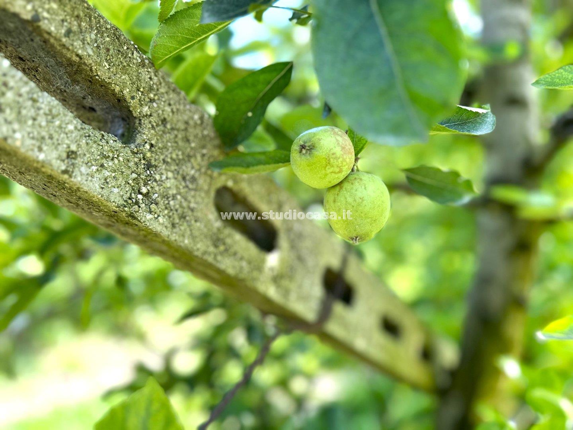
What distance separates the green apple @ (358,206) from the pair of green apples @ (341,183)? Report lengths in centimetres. 2.0 centimeters
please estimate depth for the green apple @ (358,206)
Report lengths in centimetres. 36.4 centimeters
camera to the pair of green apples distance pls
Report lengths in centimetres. 37.8 centimeters
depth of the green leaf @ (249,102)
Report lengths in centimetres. 43.7 centimeters
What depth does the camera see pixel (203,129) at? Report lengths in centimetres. 43.3 centimeters
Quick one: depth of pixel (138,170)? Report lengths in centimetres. 36.7 centimeters
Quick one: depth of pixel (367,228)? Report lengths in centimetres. 37.1 centimeters
